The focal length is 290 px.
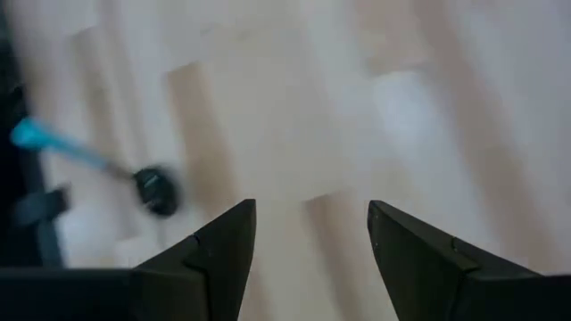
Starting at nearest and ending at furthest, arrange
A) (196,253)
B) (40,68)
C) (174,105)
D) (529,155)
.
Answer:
(196,253)
(529,155)
(174,105)
(40,68)

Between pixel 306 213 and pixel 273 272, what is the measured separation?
5.7cm

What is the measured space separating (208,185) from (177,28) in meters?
0.153

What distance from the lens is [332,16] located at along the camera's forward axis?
9.94 inches

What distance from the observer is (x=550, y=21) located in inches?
8.85

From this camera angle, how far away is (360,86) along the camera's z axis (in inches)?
9.61

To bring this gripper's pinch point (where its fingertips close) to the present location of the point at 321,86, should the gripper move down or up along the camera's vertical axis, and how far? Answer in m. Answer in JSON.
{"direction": "up", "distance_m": 0.083}

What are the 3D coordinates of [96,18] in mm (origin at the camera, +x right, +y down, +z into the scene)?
(-192, -146, 291)

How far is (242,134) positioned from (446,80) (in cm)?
17.6

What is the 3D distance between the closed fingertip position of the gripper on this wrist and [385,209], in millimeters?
27

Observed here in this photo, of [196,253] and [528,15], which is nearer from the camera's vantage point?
[196,253]

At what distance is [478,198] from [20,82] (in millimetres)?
436

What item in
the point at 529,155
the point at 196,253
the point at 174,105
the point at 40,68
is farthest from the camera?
the point at 40,68

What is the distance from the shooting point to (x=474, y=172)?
225 millimetres

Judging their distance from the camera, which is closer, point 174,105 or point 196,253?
point 196,253

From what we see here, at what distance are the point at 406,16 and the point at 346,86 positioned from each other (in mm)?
77

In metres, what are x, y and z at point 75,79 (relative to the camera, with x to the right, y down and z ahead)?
(-0.212, -0.083, 0.289)

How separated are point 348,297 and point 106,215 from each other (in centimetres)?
23.2

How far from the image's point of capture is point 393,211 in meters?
0.094

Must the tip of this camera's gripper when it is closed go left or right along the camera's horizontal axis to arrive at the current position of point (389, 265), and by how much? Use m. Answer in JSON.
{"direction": "right", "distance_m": 0.021}

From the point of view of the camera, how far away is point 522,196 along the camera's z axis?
21.9 centimetres

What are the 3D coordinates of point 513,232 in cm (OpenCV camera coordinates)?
(17.3, 5.3, 21.8)

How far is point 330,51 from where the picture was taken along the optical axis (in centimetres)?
25.1

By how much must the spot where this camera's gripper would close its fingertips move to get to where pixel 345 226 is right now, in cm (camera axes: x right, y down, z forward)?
(3.9, 3.5, 12.9)

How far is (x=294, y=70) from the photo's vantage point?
10.01 inches

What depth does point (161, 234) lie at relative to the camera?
0.263 m

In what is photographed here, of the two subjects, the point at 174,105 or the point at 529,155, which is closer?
the point at 529,155
